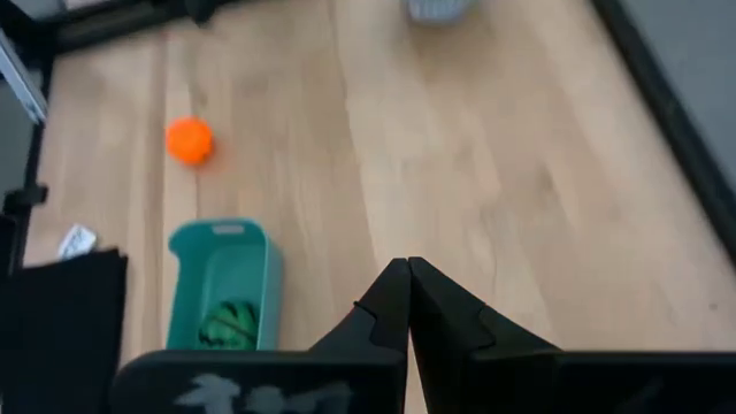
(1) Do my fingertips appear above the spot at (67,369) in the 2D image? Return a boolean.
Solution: True.
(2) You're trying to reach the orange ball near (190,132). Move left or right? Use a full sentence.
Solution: The side of the gripper that the orange ball near (190,132) is on is the left.
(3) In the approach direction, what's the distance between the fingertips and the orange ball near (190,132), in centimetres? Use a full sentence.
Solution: Depth-wise, along the approach, the orange ball near (190,132) lies in front of the fingers by 32.2 centimetres.
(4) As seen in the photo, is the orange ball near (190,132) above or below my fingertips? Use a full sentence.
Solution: The orange ball near (190,132) appears above the fingertips in the photo.
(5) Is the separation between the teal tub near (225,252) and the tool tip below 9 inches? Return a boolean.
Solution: false
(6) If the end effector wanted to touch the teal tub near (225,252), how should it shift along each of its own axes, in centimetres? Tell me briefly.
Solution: Move 16.4 centimetres left, 12.7 centimetres down and 25.7 centimetres forward.
